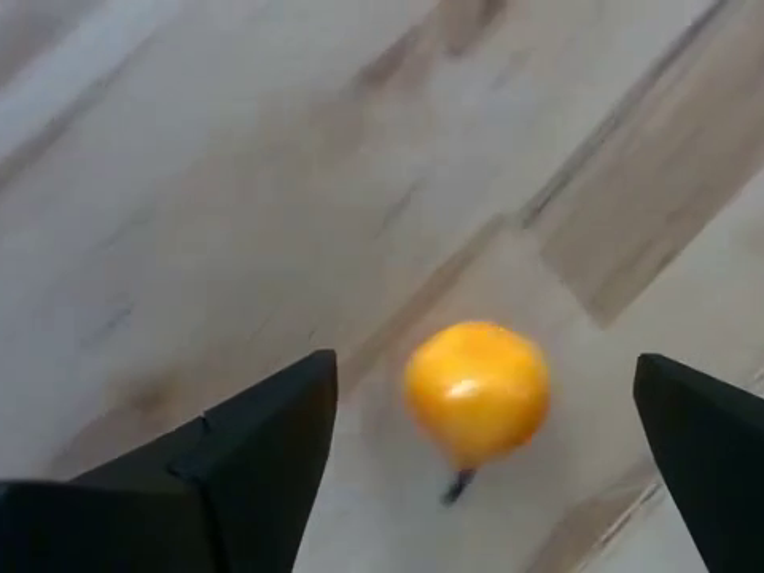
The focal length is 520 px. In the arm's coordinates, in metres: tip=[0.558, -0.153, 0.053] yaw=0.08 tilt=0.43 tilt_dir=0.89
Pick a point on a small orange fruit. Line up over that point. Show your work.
Small orange fruit: at (475, 390)
Spot straight below the gripper: (487, 380)
Error right in the picture ~ -0.006 m
Error up in the picture ~ 0.000 m
Picture right, in the arm's axes = (cos(yaw), sin(yaw)) = (cos(0.08), sin(0.08)) = (0.997, 0.080)
Picture up, in the arm's axes = (-sin(yaw), cos(yaw)) = (-0.080, 0.997)
Move = error right * picture right + error up * picture up = -0.006 * (0.997, 0.080) + 0.000 * (-0.080, 0.997) = (-0.006, 0.000) m
Goal = tip + move = (0.558, -0.153) + (-0.006, 0.000) = (0.552, -0.153) m
Length of the move = sqrt((-0.006)**2 + 0.000**2) = 0.006 m
Lined up before the move (within 0.02 m)? 0.006 < 0.02, so yes
